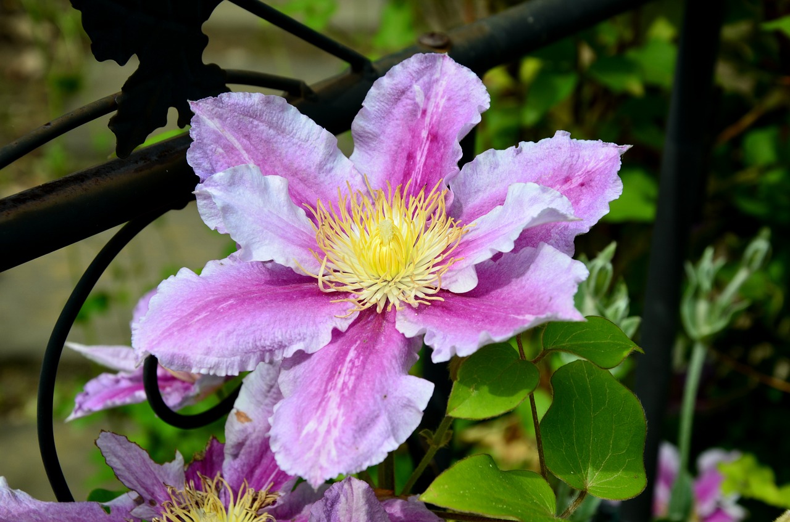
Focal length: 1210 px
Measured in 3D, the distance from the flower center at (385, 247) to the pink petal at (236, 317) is 5.8 centimeters.
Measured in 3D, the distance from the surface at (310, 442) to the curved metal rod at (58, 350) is 10.4 centimeters.
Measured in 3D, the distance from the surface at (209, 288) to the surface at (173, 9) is 8.5 centimeters.
